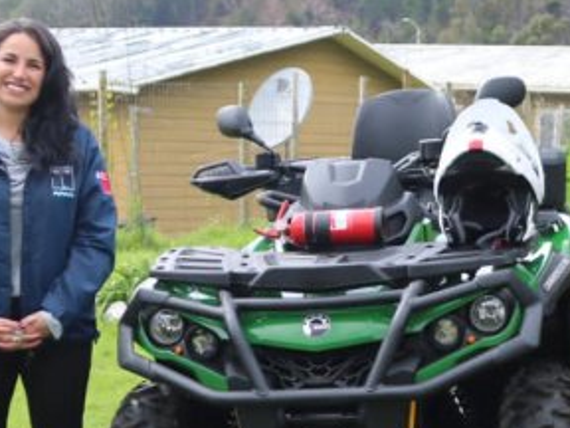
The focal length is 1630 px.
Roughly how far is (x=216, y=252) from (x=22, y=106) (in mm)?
766

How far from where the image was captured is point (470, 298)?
4.54 metres

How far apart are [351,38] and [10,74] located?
2135 cm

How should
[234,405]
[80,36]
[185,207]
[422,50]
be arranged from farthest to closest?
[422,50]
[80,36]
[185,207]
[234,405]

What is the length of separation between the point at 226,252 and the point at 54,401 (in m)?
0.72

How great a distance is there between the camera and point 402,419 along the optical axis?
451 cm

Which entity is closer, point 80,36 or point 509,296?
point 509,296

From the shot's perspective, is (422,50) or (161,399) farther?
(422,50)

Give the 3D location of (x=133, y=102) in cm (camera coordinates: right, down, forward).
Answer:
(-183, -135, 1995)

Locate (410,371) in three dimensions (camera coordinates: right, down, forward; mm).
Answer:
(349, 437, 4505)

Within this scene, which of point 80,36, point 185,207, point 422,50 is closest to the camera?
point 185,207

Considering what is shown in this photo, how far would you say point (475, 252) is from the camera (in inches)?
185

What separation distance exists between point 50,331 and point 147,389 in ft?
1.11

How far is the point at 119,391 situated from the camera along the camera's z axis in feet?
30.7

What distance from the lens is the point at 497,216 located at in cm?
494

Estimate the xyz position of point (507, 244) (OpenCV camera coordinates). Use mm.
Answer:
(663, 91, 4844)

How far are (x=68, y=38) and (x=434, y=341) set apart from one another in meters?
25.9

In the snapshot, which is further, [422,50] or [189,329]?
[422,50]

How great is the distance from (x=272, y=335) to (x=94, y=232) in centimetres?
86

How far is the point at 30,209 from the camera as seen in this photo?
5039mm

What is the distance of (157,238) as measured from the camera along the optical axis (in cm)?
1666

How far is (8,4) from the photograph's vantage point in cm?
7259

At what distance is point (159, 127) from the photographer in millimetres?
22726
